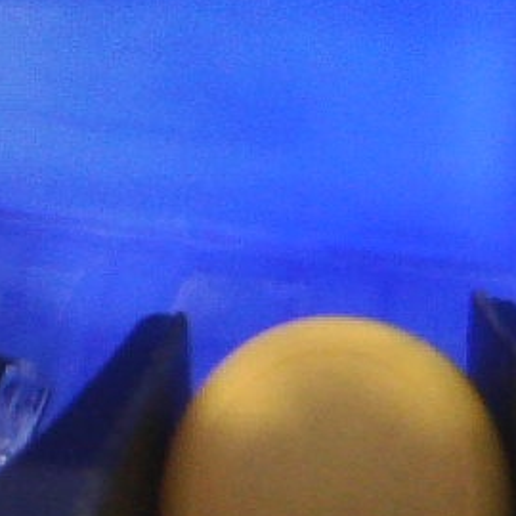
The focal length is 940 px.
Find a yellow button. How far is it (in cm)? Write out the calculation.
Location: (337, 473)
Opposite edges: (169, 459), (503, 459)
Apparent size = 503 - 169 = 334 px
Actual size ≈ 3.4 cm
Depth = focal length · actual size / apparent size = 940 · 3.4 / 334 = 9.6 cm
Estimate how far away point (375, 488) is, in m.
0.09
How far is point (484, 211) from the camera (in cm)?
18.3
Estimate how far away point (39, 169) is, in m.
0.20
